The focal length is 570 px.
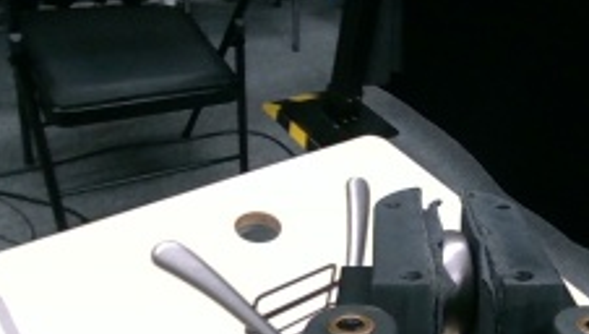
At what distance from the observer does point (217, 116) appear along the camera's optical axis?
6.425ft

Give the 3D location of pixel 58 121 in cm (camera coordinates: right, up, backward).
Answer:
(-44.5, 8.4, -119.6)

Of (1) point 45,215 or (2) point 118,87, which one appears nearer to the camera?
(2) point 118,87

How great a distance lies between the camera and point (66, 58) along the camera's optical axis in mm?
1274

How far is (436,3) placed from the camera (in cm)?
159.6

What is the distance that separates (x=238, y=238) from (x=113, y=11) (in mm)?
1050

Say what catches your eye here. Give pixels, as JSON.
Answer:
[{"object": "metal knife", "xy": [449, 264]}]

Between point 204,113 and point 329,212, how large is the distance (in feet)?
4.49

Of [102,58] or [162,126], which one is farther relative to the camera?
[162,126]

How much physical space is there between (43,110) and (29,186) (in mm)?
497

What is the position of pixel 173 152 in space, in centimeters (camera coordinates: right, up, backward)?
(-34.7, 3.9, -177.1)

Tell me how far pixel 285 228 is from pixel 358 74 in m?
1.28

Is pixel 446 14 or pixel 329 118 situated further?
pixel 329 118

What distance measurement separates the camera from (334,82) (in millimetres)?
1880

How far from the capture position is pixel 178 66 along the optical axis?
4.263 ft

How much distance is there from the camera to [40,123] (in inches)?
47.81

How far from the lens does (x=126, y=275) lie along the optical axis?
0.55 metres

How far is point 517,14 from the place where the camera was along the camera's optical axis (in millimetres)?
1339
